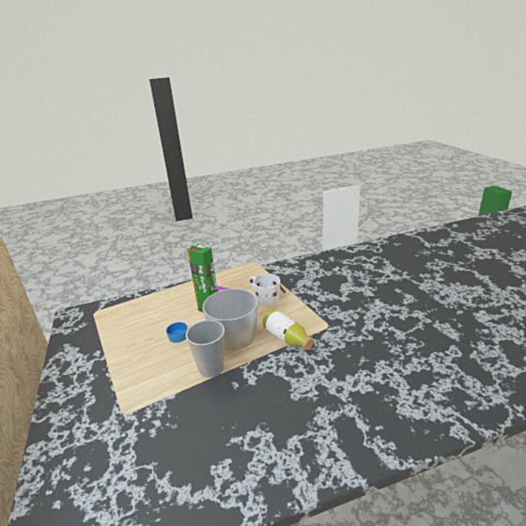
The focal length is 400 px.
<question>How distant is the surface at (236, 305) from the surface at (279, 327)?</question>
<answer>15 centimetres.</answer>
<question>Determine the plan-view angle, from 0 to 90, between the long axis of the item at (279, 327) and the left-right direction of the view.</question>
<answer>50 deg.</answer>
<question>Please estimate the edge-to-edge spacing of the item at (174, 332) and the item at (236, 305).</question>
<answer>6 centimetres.</answer>
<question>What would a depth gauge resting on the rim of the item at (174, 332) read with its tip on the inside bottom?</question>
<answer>2 centimetres.</answer>
